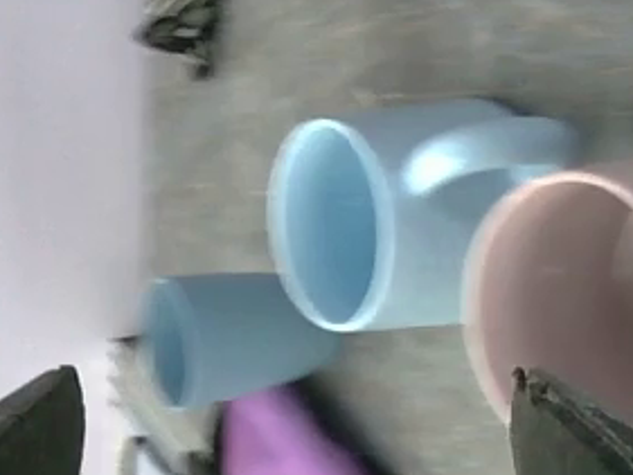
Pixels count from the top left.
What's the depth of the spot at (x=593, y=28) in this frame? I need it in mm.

Looks like 351 mm.

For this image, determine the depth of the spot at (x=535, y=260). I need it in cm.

The camera is 30.2 cm from the spot at (x=535, y=260).

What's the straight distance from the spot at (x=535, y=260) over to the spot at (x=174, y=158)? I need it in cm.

48.6 cm or so.

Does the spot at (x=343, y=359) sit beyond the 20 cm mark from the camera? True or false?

true

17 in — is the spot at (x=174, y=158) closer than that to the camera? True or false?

false

